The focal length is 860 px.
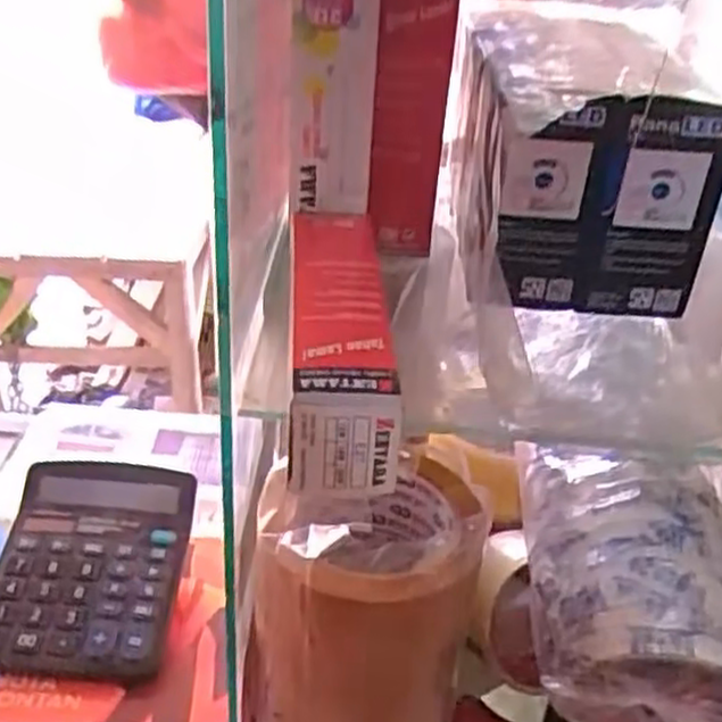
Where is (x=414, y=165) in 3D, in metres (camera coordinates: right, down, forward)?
(0.028, -0.104, 0.455)

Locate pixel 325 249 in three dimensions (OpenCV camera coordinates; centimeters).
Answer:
(-1.6, -5.2, 39.6)

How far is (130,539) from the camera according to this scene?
1.898 feet

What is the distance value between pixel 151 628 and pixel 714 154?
419 millimetres

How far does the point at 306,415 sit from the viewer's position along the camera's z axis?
296 mm

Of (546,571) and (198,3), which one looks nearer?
(546,571)

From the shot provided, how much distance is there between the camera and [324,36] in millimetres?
384

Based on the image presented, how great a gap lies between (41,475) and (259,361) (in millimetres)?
288

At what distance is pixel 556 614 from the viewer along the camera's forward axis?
0.435 metres

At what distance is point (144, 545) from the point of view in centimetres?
57.4

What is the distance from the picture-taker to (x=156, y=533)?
0.581 meters

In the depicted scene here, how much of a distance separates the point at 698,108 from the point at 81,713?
0.464 m

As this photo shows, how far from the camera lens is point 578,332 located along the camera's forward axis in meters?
0.569

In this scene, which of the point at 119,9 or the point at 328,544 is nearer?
the point at 328,544

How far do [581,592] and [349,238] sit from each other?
0.210m

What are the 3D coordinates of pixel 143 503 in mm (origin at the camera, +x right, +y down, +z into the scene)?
(-153, 100, 601)

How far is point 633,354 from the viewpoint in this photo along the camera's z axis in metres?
0.533

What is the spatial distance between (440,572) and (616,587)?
104 millimetres

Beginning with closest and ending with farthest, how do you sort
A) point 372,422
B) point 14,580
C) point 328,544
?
1. point 372,422
2. point 328,544
3. point 14,580

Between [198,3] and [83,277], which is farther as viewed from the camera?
[83,277]

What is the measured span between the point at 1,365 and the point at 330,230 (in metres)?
2.331

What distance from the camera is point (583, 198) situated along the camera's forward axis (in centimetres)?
40.8

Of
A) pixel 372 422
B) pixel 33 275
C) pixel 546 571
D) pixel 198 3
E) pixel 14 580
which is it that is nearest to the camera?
pixel 372 422
